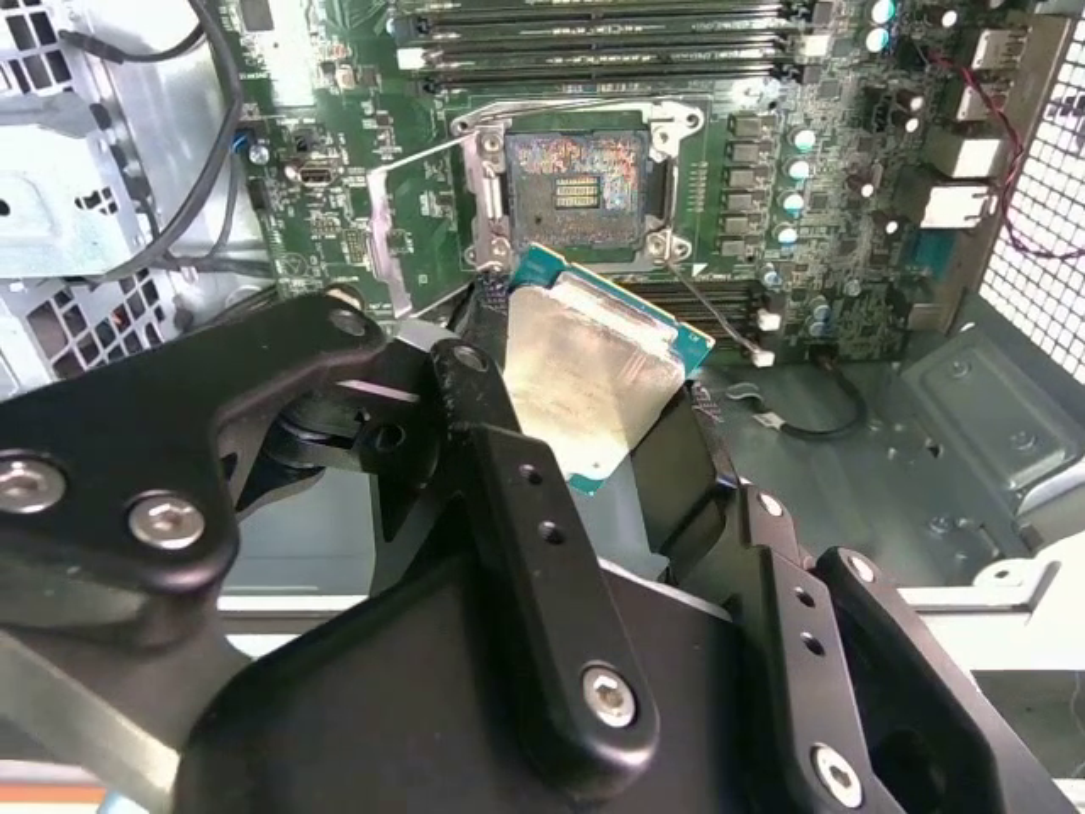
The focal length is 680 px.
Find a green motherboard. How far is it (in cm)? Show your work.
Pixel: (729, 143)
Opposite edges: (250, 180), (987, 180)
Size in pixels = 987 − 250 = 737 px
True size ≈ 30.0 cm
Distance = focal length × true size / size in pixels = 680 × 30.0 / 737 = 27.7 cm
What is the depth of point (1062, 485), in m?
0.209
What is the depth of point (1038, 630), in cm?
22.5
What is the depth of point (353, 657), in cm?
6.1
